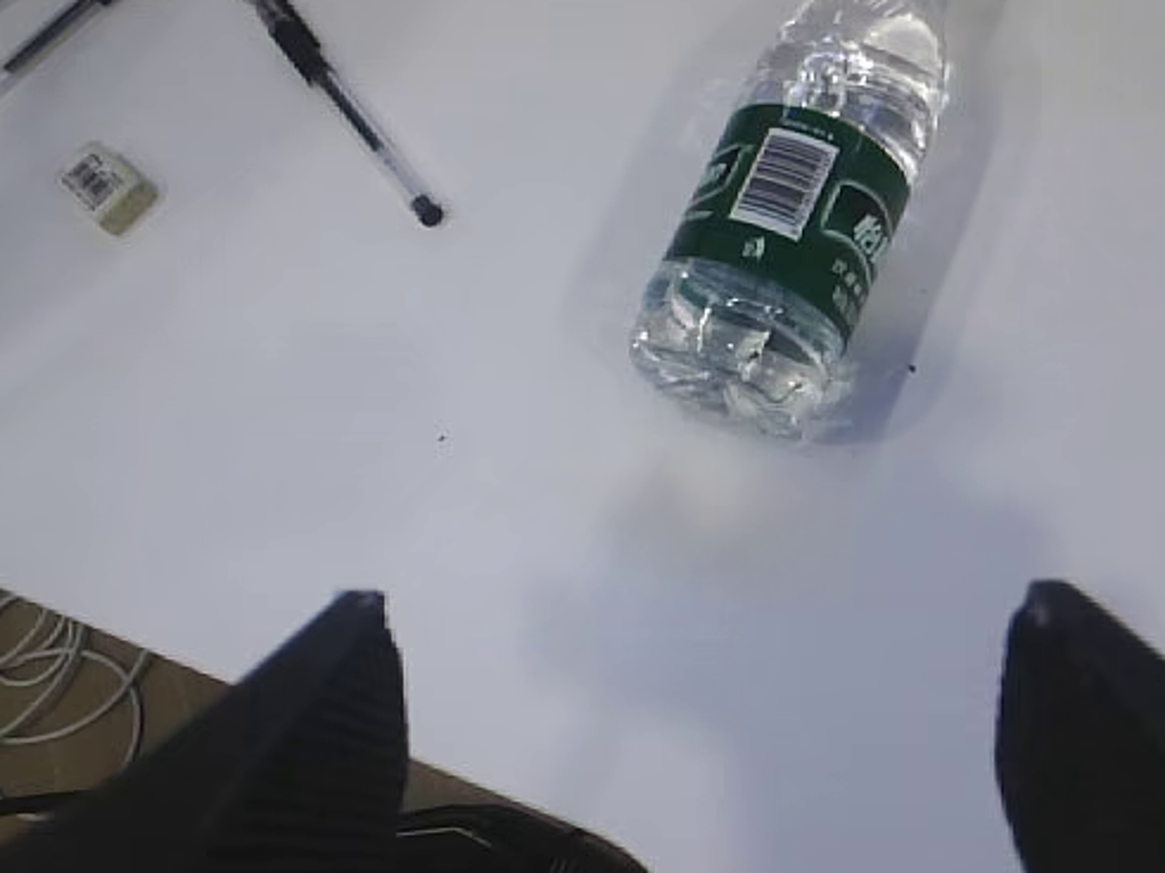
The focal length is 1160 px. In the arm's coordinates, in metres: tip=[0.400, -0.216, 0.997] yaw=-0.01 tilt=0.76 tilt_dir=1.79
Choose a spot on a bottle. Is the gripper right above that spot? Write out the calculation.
Bottle: pixel (755, 295)
Going straight down, the gripper lands at: (844, 698)
Error right in the picture ≈ -0.016 m
Error up in the picture ≈ 0.105 m
Picture right, in the arm's axes = (cos(yaw), sin(yaw)) = (cos(-0.01), sin(-0.01)) = (1.000, -0.010)
Picture up, in the arm's axes = (-sin(yaw), cos(yaw)) = (0.010, 1.000)
Move = error right × picture right + error up × picture up = -0.016 × (1.000, -0.010) + 0.105 × (0.010, 1.000) = (-0.015, 0.105) m
Target = tip + move = (0.400, -0.216) + (-0.015, 0.105) = (0.385, -0.111) m
Distance to move = √((-0.015)² + 0.105²) = 0.106 m
Lined up (within 0.02 m)? 0.106 ≥ 0.02, so no
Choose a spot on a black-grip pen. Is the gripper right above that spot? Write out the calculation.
Black-grip pen: pixel (290, 34)
Going straight down, the gripper lands at: (844, 698)
Error right in the picture ≈ -0.203 m
Error up in the picture ≈ 0.253 m
Picture right, in the arm's axes = (cos(yaw), sin(yaw)) = (cos(-0.01), sin(-0.01)) = (1.000, -0.010)
Picture up, in the arm's axes = (-sin(yaw), cos(yaw)) = (0.010, 1.000)
Move = error right × picture right + error up × picture up = -0.203 × (1.000, -0.010) + 0.253 × (0.010, 1.000) = (-0.200, 0.255) m
Target = tip + move = (0.400, -0.216) + (-0.200, 0.255) = (0.200, 0.039) m
Distance to move = √((-0.200)² + 0.255²) = 0.324 m
Lined up (within 0.02 m)? 0.324 ≥ 0.02, so no
